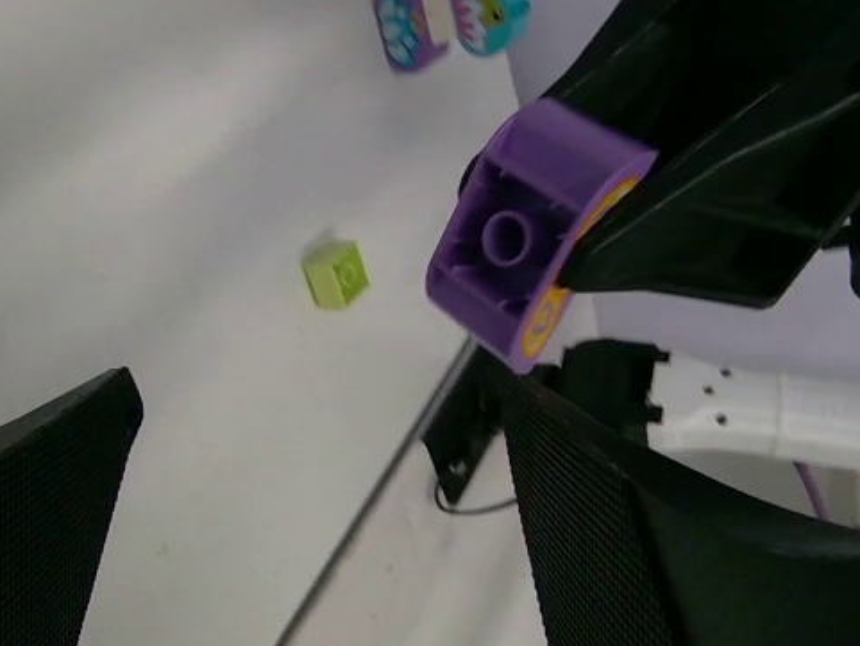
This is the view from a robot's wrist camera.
Q1. From the tips of the fingers, how far forward along the approach axis is the purple lego at (526, 235) (centimetres)? No need to be exact.
A1. ~3 centimetres.

Q2. Is the separation between the green lego at (338, 272) and the tool tip below 20 centimetres? (yes/no)
A2. No.

Q3. How should I move, left or right, to get my gripper in line with the purple lego at (526, 235)?
A3. Right.

